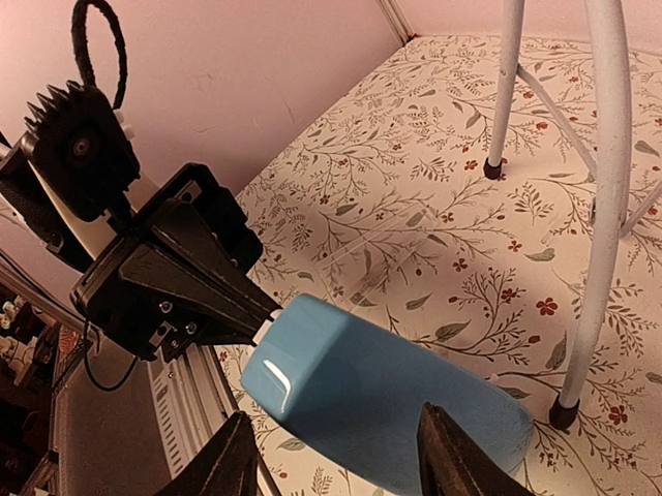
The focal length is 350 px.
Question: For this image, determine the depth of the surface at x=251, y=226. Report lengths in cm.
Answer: The surface at x=251, y=226 is at a depth of 56.0 cm.

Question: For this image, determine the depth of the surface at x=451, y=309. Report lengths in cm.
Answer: The surface at x=451, y=309 is at a depth of 29.3 cm.

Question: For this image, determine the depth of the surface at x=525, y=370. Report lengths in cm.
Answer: The surface at x=525, y=370 is at a depth of 22.6 cm.

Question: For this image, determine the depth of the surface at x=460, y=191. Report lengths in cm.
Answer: The surface at x=460, y=191 is at a depth of 36.7 cm.

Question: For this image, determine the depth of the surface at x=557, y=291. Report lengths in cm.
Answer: The surface at x=557, y=291 is at a depth of 24.5 cm.

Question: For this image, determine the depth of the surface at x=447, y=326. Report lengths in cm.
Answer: The surface at x=447, y=326 is at a depth of 28.6 cm.

